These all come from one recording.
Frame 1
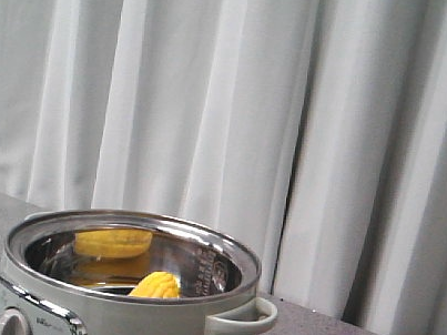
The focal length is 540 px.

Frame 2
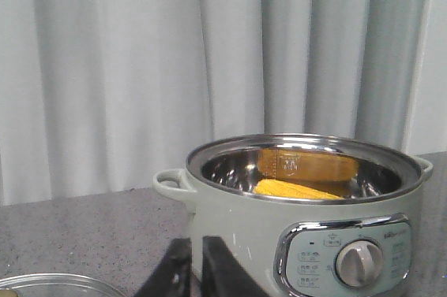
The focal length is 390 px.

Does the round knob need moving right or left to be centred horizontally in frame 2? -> left
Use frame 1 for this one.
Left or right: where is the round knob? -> left
